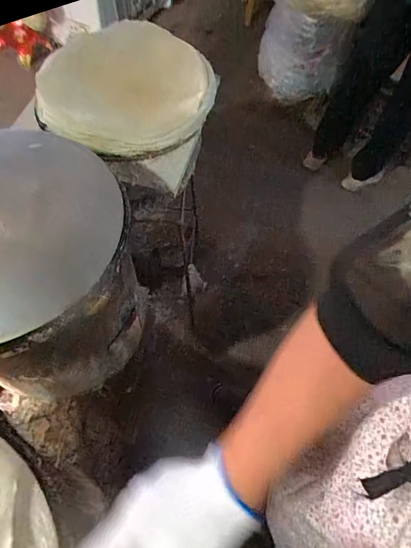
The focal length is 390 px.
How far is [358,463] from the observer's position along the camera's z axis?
44.6 centimetres

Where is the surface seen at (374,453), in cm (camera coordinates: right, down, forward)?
(19.4, 20.7, 44.4)

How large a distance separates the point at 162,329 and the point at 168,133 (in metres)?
0.800

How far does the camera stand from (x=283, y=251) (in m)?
1.635

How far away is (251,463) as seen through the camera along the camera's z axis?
324 mm

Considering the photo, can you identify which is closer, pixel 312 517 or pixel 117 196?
pixel 312 517

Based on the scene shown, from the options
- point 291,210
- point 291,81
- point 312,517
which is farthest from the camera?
point 291,81

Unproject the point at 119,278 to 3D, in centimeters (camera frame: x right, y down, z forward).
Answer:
(-12.6, 0.7, 56.3)

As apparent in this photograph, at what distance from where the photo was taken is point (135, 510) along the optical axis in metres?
0.317

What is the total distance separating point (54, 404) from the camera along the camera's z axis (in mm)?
797

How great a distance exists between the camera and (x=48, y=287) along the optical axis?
0.515 meters

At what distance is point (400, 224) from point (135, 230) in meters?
1.294

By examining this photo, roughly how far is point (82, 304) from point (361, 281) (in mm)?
352

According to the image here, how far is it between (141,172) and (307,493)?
65.6cm

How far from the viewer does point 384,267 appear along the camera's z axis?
0.968 ft

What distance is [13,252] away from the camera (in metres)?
0.544

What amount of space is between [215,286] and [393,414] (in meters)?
1.201

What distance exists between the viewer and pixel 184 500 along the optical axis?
316 mm

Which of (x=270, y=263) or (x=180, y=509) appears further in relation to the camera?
(x=270, y=263)

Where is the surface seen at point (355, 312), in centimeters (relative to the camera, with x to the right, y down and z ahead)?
(12.2, 3.2, 31.4)

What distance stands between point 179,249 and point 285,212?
1.441ft

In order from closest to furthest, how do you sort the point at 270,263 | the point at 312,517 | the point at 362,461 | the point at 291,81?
the point at 362,461 < the point at 312,517 < the point at 270,263 < the point at 291,81

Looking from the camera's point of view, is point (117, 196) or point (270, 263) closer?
point (117, 196)
